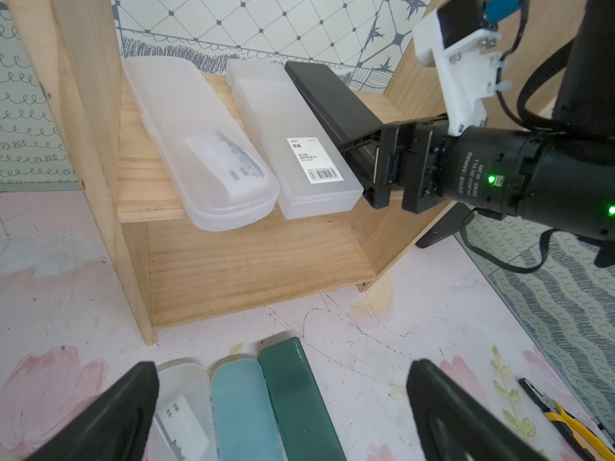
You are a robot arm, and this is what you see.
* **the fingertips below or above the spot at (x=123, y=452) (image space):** Above.
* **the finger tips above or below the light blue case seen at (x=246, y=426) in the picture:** Above.
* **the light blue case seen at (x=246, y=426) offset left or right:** 1.9 inches to the left.
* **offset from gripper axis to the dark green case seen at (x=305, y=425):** 1.2 inches to the right and 11.8 inches down.
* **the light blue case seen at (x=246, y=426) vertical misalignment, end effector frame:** 11.5 inches down.
